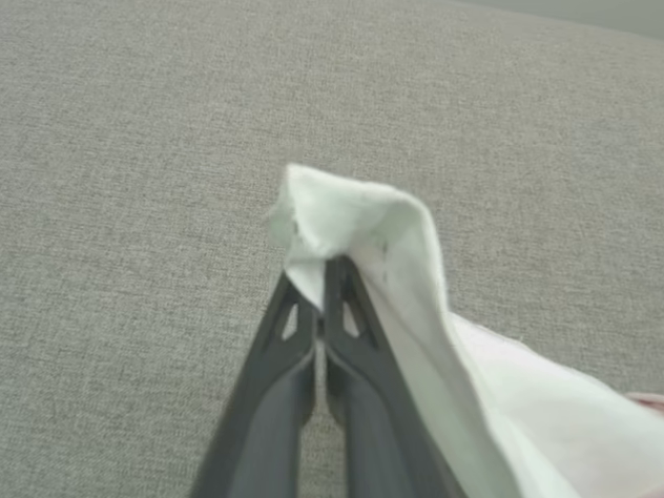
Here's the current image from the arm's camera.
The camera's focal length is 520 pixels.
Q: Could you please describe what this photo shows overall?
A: A dark gripper, seen from a camera mounted just behind it, is holding a piece of white cloth by its edge. The cloth extends toward the lower right, and a plain grey, woven-looking surface fills most of the background.
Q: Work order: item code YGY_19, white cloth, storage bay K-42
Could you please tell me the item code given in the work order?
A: YGY_19
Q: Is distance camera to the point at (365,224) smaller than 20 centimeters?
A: yep
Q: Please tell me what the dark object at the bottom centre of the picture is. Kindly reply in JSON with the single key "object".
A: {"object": "gripper"}
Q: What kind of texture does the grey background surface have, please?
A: A fine, fabric-like weave
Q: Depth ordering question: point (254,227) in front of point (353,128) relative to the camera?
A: yep
